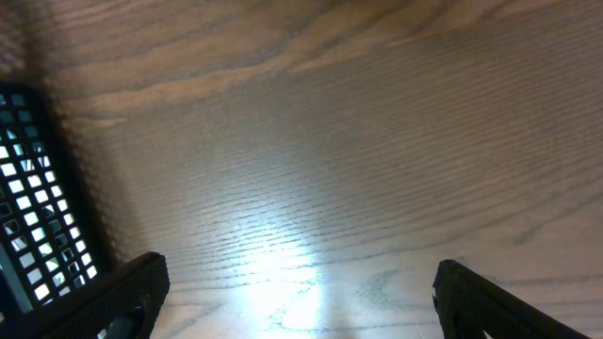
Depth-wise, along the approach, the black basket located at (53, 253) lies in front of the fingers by 10.3 centimeters.
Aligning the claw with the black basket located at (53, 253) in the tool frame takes 18.1 centimeters to the left and 7.9 centimeters down.
